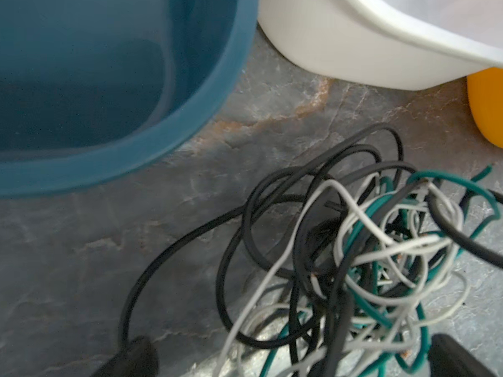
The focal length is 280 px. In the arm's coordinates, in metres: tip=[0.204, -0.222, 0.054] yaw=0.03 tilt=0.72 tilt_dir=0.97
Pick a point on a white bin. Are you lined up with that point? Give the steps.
White bin: pixel (396, 17)
Going straight down, the gripper lands at: (244, 321)
Offset right in the picture ~ 0.028 m
Offset up in the picture ~ 0.105 m
Picture right, in the arm's axes = (cos(yaw), sin(yaw)) = (cos(0.03), sin(0.03)) = (1.000, 0.030)
Picture up, in the arm's axes = (-sin(yaw), cos(yaw)) = (-0.030, 1.000)
Move = offset right * picture right + offset up * picture up = 0.028 * (1.000, 0.030) + 0.105 * (-0.030, 1.000) = (0.025, 0.106) m
Target = tip + move = (0.204, -0.222) + (0.025, 0.106) = (0.229, -0.116) m
Distance to move = sqrt(0.025**2 + 0.106**2) = 0.109 m
Lined up (within 0.02 m)? 0.109 >= 0.02, so no
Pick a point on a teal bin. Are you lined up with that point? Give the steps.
Teal bin: pixel (62, 59)
Going straight down, the gripper lands at: (244, 321)
Offset right in the picture ~ -0.072 m
Offset up in the picture ~ 0.098 m
Picture right, in the arm's axes = (cos(yaw), sin(yaw)) = (cos(0.03), sin(0.03)) = (1.000, 0.030)
Picture up, in the arm's axes = (-sin(yaw), cos(yaw)) = (-0.030, 1.000)
Move = offset right * picture right + offset up * picture up = -0.072 * (1.000, 0.030) + 0.098 * (-0.030, 1.000) = (-0.075, 0.096) m
Target = tip + move = (0.204, -0.222) + (-0.075, 0.096) = (0.129, -0.126) m
Distance to move = sqrt((-0.075)**2 + 0.096**2) = 0.122 m
Lined up (within 0.02 m)? 0.122 >= 0.02, so no
